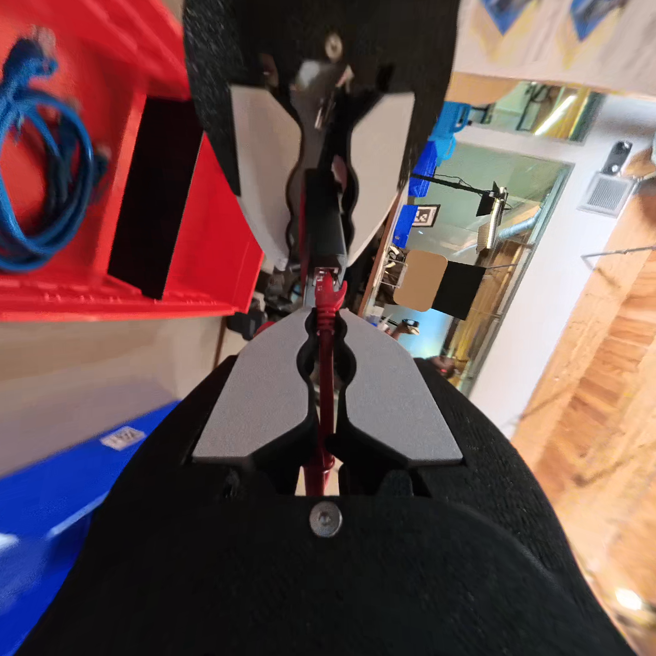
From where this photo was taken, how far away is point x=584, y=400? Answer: About 318.9 centimeters from the camera.
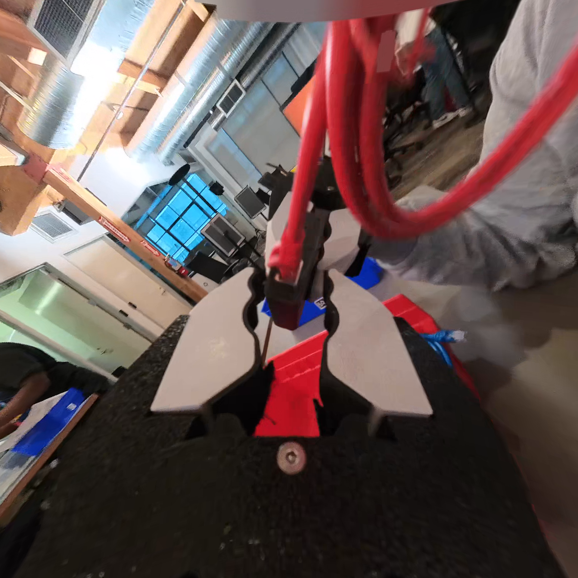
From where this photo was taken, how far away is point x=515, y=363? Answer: About 26.4 centimeters from the camera.
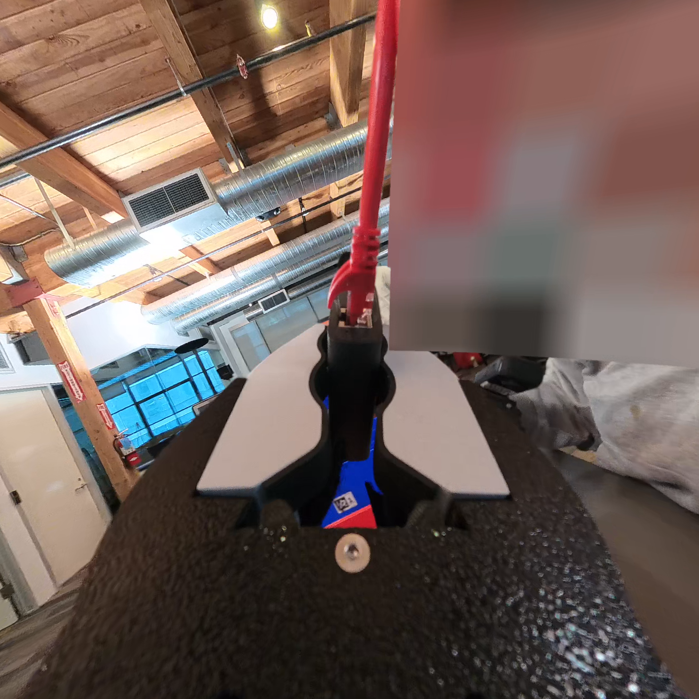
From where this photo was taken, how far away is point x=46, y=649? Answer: About 212.4 centimeters from the camera.
